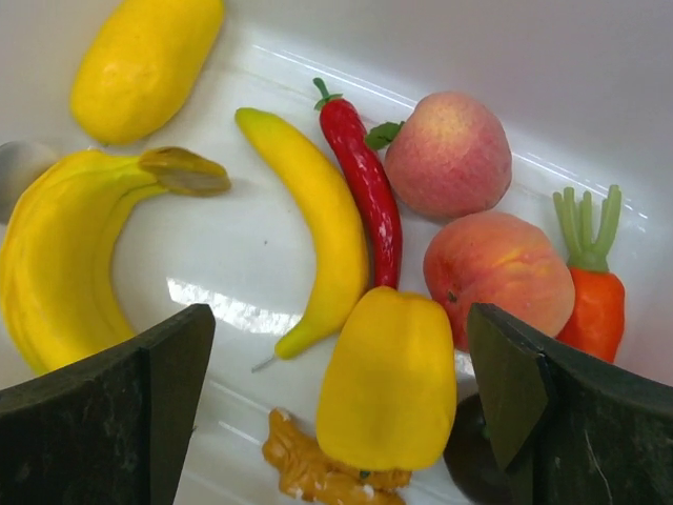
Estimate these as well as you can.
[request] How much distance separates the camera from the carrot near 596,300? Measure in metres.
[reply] 0.238 metres
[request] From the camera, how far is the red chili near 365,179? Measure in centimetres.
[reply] 26.6 centimetres
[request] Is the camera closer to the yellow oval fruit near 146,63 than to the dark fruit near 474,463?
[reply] No
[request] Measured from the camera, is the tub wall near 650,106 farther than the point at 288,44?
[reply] No
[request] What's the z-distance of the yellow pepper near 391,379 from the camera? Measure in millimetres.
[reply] 210 millimetres
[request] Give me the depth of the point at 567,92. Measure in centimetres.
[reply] 24.5 centimetres
